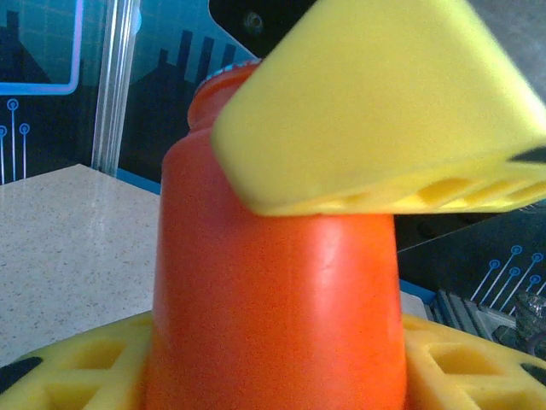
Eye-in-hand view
<question>Is the surface at 70,333 more than 23 centimetres from where the picture was taken? Reply YES or NO.</question>
<answer>YES.</answer>
<question>Need to know the nearer one: the surface at 84,125 or the bottle near 273,299.</question>
<answer>The bottle near 273,299.</answer>
<question>Is distance camera to the surface at 419,258 smaller than 30 centimetres? Reply YES or NO.</question>
<answer>NO.</answer>
<question>what depth is the surface at 142,34 at
Write numbers in words.</question>
<answer>Sixty-one centimetres.</answer>
<question>Work out which of the surface at 254,143 and the surface at 90,282 is closer to the camera.</question>
<answer>The surface at 254,143.</answer>
<question>Find the depth of the surface at 176,108. Write numbers in words.</question>
<answer>Sixty-five centimetres.</answer>
